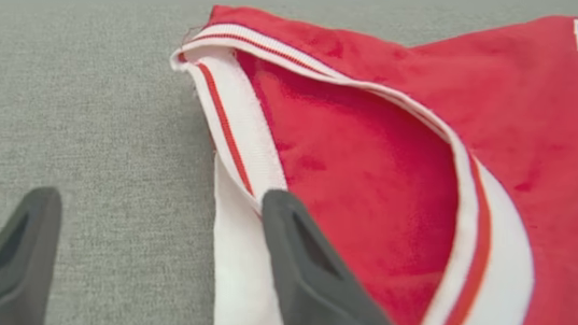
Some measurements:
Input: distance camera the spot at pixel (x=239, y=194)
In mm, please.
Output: 174
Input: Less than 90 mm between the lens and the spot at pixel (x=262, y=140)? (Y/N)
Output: N
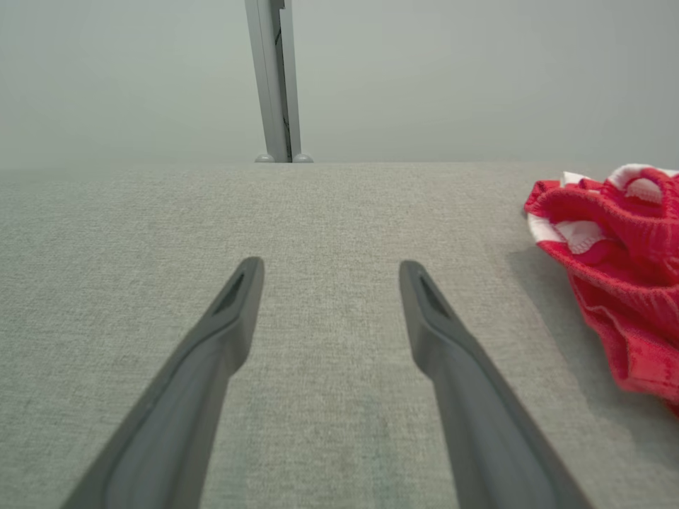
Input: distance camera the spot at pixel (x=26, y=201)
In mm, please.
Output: 279
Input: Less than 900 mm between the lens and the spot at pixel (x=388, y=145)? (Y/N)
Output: Y
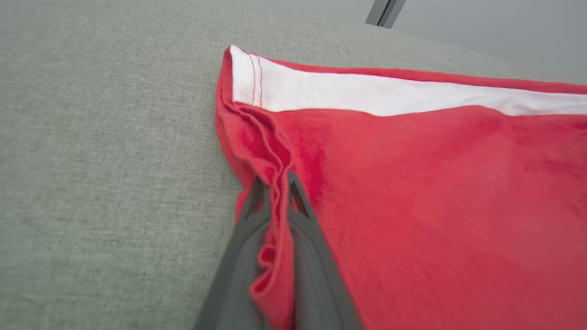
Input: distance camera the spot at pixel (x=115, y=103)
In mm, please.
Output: 135
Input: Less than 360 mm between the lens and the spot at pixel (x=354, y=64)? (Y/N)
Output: Y
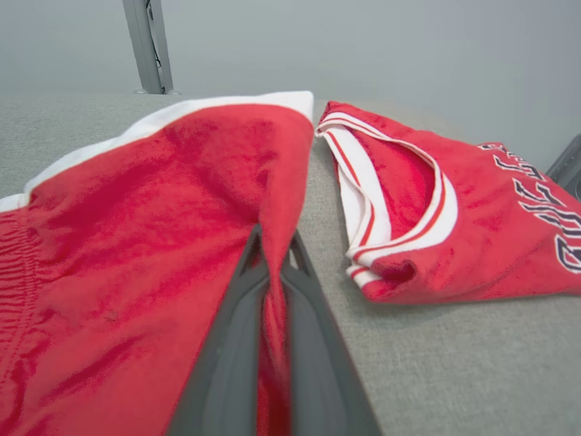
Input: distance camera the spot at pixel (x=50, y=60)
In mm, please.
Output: 519
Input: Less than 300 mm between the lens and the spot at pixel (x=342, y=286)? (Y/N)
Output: Y
